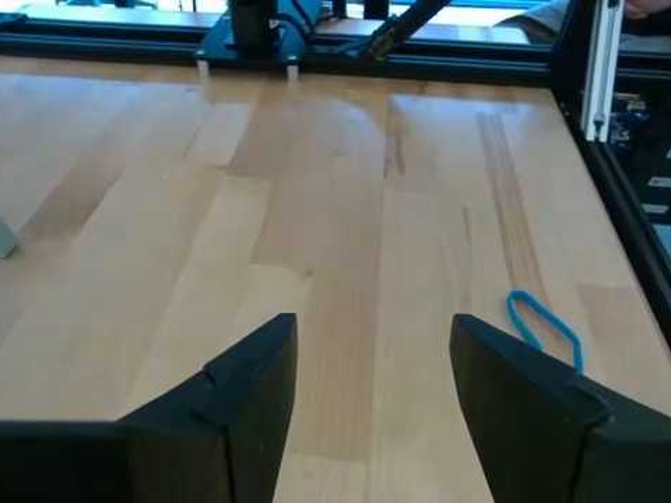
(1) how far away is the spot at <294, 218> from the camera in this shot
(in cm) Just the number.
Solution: 36.6
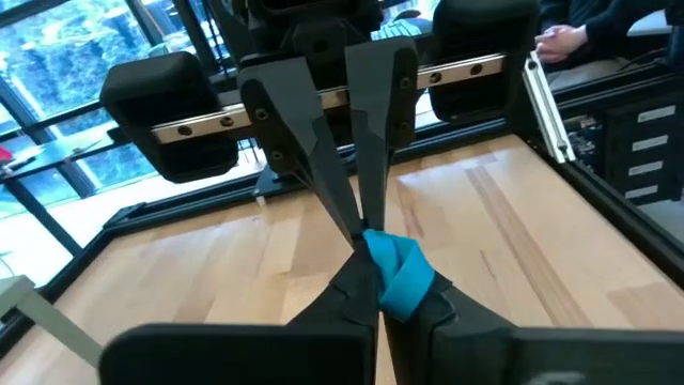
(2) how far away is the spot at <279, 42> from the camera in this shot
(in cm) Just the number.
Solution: 15.8
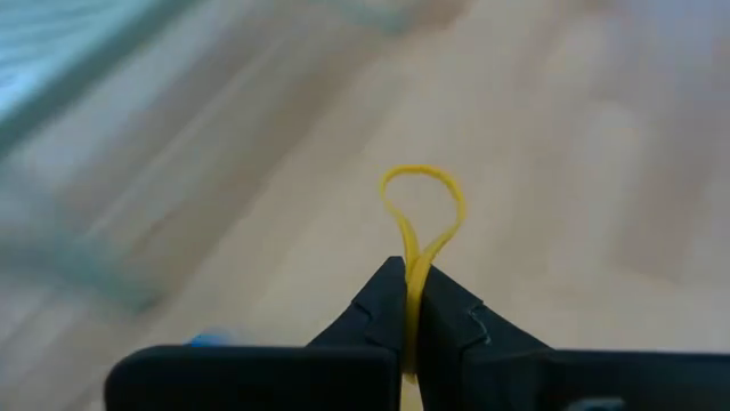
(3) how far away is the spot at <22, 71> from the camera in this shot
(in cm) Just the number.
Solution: 34.2
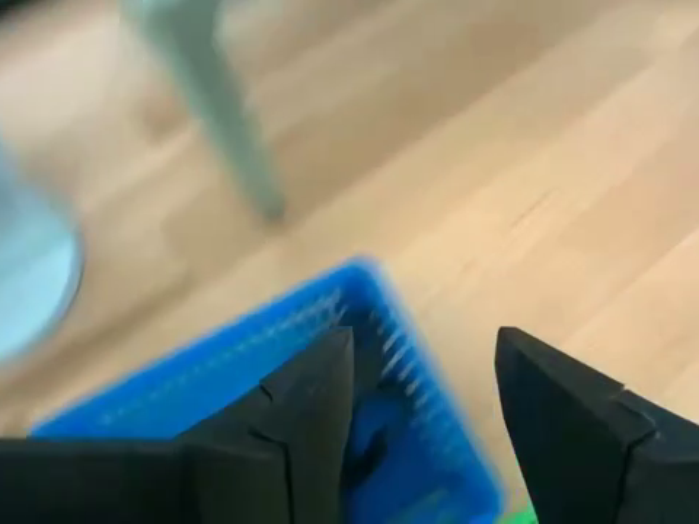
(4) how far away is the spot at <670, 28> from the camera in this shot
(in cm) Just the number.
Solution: 29.5
